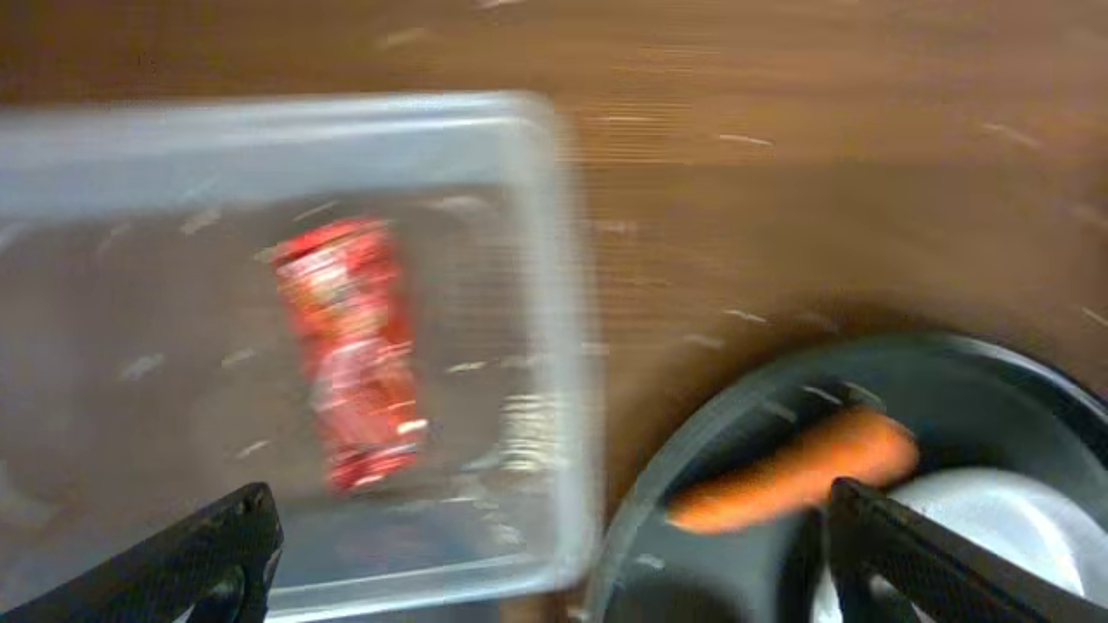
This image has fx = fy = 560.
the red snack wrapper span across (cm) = 5.9
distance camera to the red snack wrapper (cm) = 28.5
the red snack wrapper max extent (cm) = 13.1
